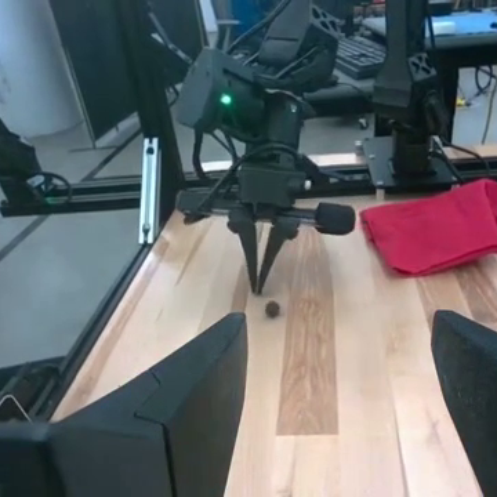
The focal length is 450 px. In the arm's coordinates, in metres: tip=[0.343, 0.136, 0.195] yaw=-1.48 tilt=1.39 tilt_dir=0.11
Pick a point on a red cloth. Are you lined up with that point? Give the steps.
Red cloth: at (436, 232)
Going straight down, the gripper lands: below the image
Offset right in the image ≈ 0.138 m
Offset up in the image ≈ 0.374 m
Image right, in the arm's axes = (cos(yaw), sin(yaw)) = (cos(-1.48), sin(-1.48)) = (0.091, -0.996)
Image up, in the arm's axes = (-sin(yaw), cos(yaw)) = (0.996, 0.091)
Move = offset right × image right + offset up × image up = 0.138 × (0.091, -0.996) + 0.374 × (0.996, 0.091) = (0.385, -0.103) m
New position = tip + move = (0.343, 0.136) + (0.385, -0.103) = (0.728, 0.033) m
Distance to move = √(0.385² + (-0.103)²) = 0.399 m
Lined up (within 0.02 m)? 0.399 ≥ 0.02, so no
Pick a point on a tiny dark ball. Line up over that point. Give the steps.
Tiny dark ball: at (274, 308)
Going straight down, the gripper lands: below the image
Offset right in the image ≈ -0.047 m
Offset up in the image ≈ 0.275 m
Image right, in the arm's axes = (cos(yaw), sin(yaw)) = (cos(-1.48), sin(-1.48)) = (0.091, -0.996)
Image up, in the arm's axes = (-sin(yaw), cos(yaw)) = (0.996, 0.091)
Move = offset right × image right + offset up × image up = -0.047 × (0.091, -0.996) + 0.275 × (0.996, 0.091) = (0.270, 0.072) m
New position = tip + move = (0.343, 0.136) + (0.270, 0.072) = (0.613, 0.208) m
Distance to move = √(0.270² + 0.072²) = 0.279 m
Lined up before the move (within 0.02 m)? 0.279 ≥ 0.02, so no
